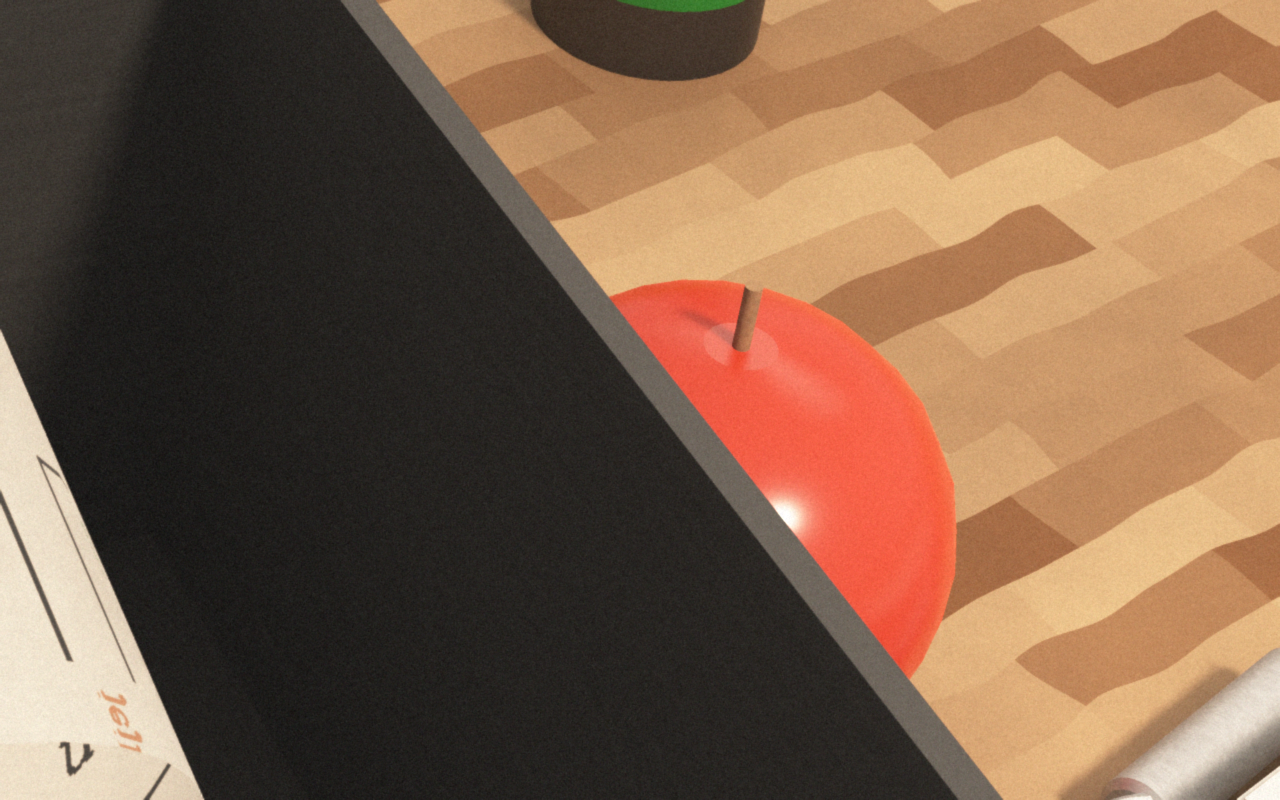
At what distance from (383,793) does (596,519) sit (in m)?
0.08

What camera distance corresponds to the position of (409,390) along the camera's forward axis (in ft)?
1.41

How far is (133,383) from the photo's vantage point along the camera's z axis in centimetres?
50.1

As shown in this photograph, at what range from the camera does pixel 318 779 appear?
0.48 metres

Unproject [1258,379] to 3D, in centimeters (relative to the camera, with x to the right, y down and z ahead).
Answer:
(10.4, -0.3, 60.0)

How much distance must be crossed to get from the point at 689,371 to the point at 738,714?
10.7cm

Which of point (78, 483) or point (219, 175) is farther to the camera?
point (78, 483)

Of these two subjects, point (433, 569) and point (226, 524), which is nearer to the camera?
point (433, 569)

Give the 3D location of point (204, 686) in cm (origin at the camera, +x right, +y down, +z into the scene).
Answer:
(-6.1, 4.0, 49.8)

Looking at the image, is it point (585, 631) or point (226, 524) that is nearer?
point (585, 631)

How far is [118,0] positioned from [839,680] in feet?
0.53

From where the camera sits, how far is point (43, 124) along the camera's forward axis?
18.31 inches

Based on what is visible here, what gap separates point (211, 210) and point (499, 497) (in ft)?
0.28

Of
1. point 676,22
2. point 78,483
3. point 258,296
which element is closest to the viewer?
point 258,296

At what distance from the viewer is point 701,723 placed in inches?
14.85

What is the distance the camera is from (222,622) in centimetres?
50.2

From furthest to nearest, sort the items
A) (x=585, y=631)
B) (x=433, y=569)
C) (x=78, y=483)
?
(x=78, y=483), (x=433, y=569), (x=585, y=631)

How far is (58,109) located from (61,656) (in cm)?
18.8

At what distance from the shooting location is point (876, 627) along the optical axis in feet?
1.54

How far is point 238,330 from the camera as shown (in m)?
0.47

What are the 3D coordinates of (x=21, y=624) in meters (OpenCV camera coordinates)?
(-0.050, 0.018, 0.287)

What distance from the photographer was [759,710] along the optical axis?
0.36 meters
